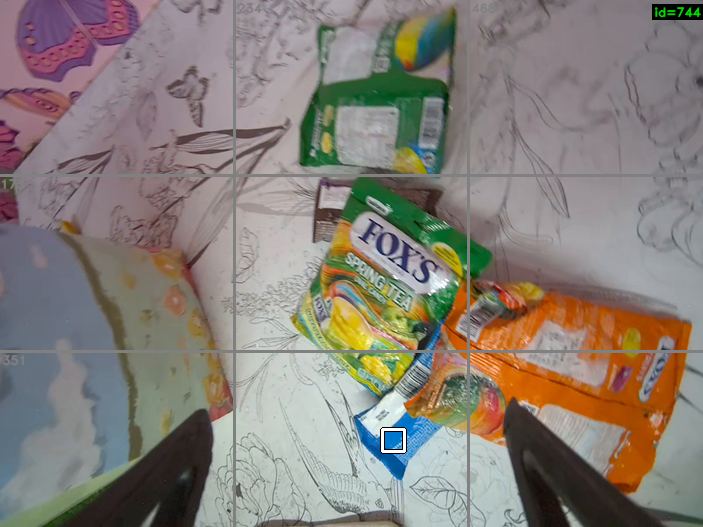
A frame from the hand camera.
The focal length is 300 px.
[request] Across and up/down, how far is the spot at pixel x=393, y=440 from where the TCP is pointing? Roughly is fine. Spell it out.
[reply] right by one inch and down by seven inches
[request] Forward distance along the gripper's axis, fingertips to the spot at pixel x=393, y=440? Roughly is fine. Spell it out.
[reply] four inches
